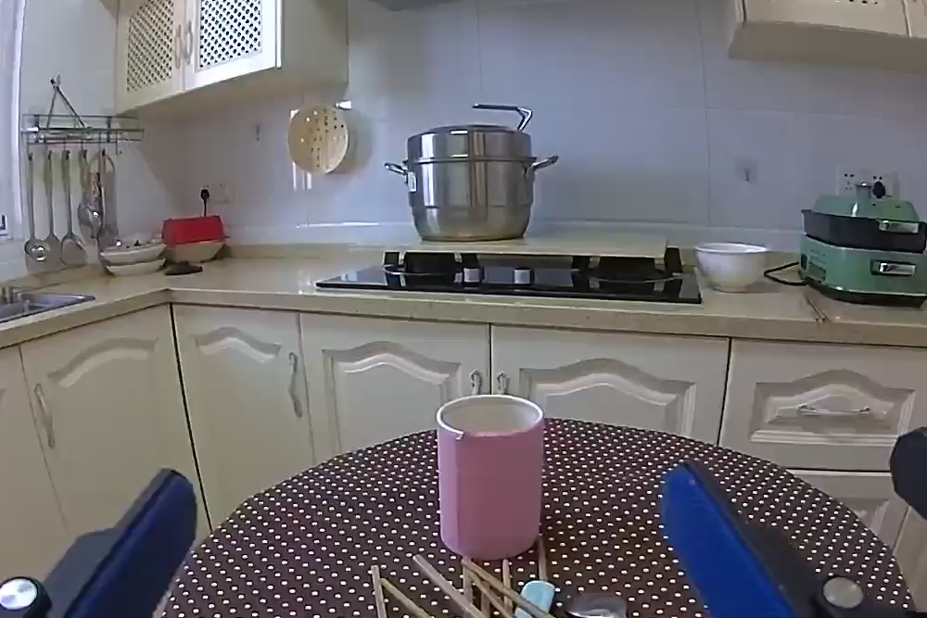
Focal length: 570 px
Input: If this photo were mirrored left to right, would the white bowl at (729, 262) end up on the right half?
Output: no
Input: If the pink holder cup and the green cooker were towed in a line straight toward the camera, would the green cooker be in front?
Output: no
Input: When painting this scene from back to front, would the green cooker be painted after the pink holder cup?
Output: no
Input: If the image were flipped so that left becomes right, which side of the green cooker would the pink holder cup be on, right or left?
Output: right
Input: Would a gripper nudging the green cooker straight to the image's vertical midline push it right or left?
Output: left
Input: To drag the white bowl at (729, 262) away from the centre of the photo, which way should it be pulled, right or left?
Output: right
